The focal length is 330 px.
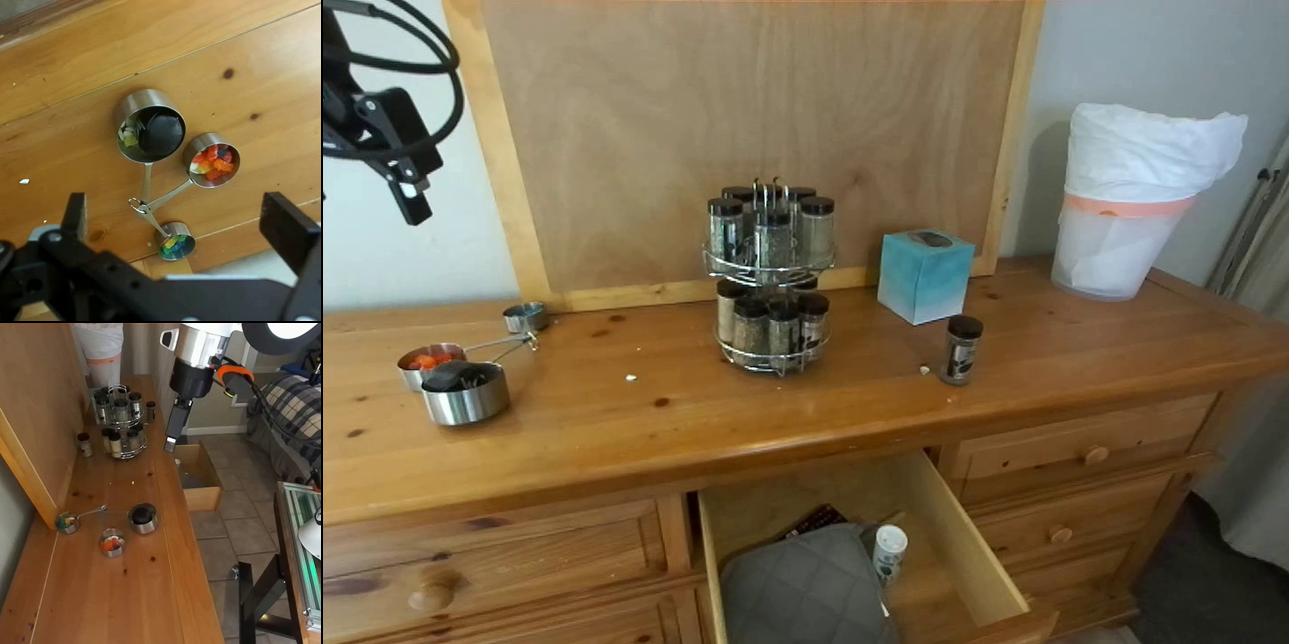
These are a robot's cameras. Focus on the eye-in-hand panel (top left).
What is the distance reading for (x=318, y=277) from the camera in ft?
0.308

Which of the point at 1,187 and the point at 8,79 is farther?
the point at 1,187

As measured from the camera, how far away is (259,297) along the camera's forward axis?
9.3 centimetres

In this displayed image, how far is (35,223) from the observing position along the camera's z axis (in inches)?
18.75

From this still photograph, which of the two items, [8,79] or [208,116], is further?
[208,116]

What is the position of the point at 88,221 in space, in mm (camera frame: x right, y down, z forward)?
(-112, 94, 497)

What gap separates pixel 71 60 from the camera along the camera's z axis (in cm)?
36.7

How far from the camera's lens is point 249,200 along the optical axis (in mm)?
546

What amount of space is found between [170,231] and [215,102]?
21.3cm

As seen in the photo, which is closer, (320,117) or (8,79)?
(8,79)

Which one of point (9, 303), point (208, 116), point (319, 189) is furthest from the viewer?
point (319, 189)

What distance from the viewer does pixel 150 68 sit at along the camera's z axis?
1.298 ft

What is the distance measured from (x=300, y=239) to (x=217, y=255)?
484 mm

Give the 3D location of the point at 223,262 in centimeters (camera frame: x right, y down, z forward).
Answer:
(11.0, 18.3, 60.9)

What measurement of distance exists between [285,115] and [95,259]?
43.5 cm

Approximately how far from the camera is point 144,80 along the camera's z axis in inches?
15.78

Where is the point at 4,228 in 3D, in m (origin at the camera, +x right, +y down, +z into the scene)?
(-0.236, 0.104, 0.468)

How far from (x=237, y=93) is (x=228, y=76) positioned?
0.027 m

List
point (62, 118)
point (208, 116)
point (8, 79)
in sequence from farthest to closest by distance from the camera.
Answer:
point (208, 116)
point (62, 118)
point (8, 79)

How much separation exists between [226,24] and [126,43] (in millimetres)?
116

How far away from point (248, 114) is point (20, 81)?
297 millimetres

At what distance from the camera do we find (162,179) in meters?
0.486

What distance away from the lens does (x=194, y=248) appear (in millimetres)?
575
